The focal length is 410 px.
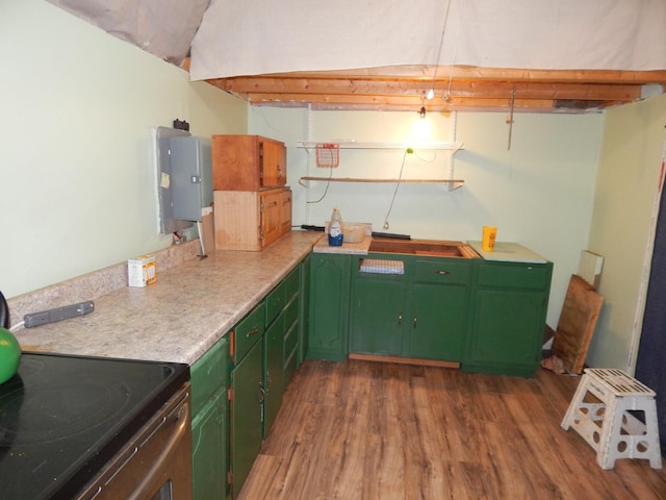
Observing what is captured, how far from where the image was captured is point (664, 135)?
2.54 meters

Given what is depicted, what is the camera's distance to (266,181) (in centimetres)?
280

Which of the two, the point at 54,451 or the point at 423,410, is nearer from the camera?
the point at 54,451

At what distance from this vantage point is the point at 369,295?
3094 mm

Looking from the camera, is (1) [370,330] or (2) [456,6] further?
(1) [370,330]

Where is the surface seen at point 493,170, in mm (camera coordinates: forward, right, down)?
(3428, 1352, -670)

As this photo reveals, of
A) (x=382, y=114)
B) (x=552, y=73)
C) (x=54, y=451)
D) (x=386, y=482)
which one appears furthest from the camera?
(x=382, y=114)

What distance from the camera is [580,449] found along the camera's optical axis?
2.25 m

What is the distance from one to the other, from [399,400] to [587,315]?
1.62 m

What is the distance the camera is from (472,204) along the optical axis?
350cm

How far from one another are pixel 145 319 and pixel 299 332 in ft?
4.70

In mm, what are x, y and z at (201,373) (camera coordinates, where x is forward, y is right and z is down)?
(1273, -411, 385)

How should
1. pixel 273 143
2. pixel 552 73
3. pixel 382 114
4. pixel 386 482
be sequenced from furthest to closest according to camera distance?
pixel 382 114 → pixel 273 143 → pixel 552 73 → pixel 386 482

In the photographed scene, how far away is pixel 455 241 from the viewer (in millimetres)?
3549

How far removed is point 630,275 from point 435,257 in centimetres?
130

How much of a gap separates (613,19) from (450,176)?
1.58 m

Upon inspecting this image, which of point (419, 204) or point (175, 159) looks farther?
point (419, 204)

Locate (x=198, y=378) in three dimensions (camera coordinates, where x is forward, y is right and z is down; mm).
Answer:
(1254, -415, 395)

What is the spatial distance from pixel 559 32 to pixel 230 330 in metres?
2.11

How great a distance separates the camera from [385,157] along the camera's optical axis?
11.5ft

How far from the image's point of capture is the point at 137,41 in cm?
184

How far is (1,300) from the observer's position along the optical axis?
115 centimetres

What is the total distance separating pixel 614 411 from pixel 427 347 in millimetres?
1240
